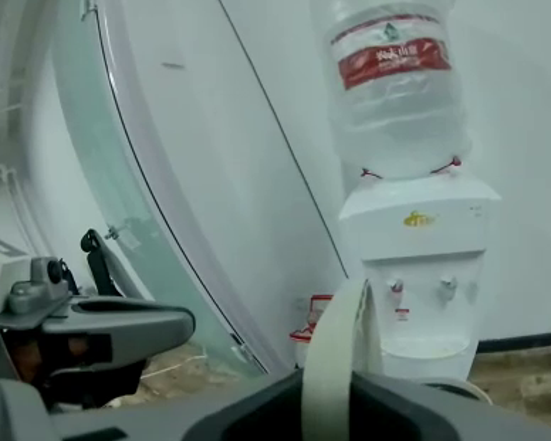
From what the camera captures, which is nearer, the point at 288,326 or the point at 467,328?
the point at 467,328

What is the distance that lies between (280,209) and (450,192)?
533 mm

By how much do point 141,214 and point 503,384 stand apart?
4.947ft

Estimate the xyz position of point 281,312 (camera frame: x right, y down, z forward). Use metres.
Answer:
(0.016, 0.391, 0.868)

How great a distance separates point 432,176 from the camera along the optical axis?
34.3 cm

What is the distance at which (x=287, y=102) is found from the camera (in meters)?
0.601

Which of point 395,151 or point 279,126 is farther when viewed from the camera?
point 279,126

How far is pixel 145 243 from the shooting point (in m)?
0.835

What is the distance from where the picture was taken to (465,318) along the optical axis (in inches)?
12.87

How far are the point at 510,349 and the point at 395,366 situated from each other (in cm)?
66.1

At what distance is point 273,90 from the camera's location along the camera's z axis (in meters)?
0.606

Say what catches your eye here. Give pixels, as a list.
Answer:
- handle (341,345)

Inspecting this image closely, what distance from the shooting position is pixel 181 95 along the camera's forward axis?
67.5 centimetres

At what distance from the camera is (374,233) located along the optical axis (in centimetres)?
35.6

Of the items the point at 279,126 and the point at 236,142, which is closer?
the point at 279,126

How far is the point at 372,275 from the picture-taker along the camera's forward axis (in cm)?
40.7

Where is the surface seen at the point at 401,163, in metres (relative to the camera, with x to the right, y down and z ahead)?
(0.229, -0.118, 0.363)

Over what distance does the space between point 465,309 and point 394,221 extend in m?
0.283
